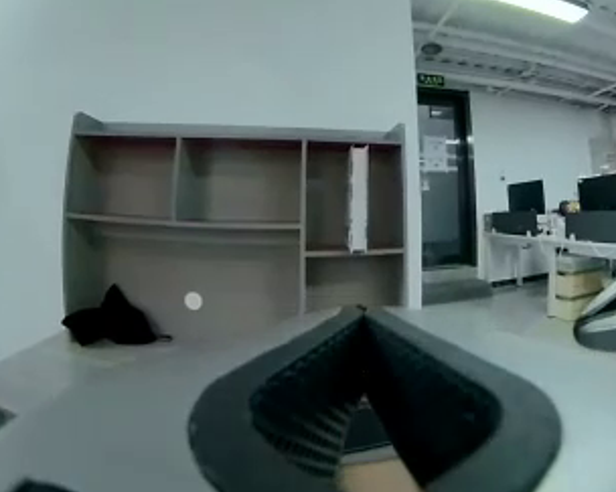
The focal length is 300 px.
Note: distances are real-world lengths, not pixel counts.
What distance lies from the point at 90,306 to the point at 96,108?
0.589 m

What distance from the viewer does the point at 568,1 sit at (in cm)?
112.3

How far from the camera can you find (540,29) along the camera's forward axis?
6.459ft

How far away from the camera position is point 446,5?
184.9 centimetres

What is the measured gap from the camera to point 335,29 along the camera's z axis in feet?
2.622

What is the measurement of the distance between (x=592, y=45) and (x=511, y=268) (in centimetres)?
304.7

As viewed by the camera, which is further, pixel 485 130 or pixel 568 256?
pixel 485 130

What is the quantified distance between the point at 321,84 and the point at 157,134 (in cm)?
48.8

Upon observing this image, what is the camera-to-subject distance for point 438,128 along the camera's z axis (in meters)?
3.555

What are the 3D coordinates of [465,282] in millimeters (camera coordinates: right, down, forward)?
(1908, 531, 3565)

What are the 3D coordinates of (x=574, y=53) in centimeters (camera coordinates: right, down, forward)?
(307.8, -204.5, 220.4)

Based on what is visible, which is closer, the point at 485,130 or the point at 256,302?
the point at 256,302

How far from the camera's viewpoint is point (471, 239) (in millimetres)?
3729

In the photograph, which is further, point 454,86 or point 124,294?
point 454,86

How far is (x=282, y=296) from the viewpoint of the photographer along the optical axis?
2.919 ft

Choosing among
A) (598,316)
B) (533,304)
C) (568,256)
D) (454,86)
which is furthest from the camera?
(454,86)

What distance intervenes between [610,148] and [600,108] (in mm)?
743

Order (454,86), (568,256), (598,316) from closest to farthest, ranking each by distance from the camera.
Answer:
1. (598,316)
2. (568,256)
3. (454,86)

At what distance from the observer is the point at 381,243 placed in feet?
2.721

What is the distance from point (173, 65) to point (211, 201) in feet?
1.453

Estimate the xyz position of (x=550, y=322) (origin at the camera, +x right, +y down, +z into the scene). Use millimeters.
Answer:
(2151, 850, 2364)

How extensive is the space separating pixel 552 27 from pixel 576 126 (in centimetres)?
238.9

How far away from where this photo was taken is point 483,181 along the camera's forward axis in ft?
11.605
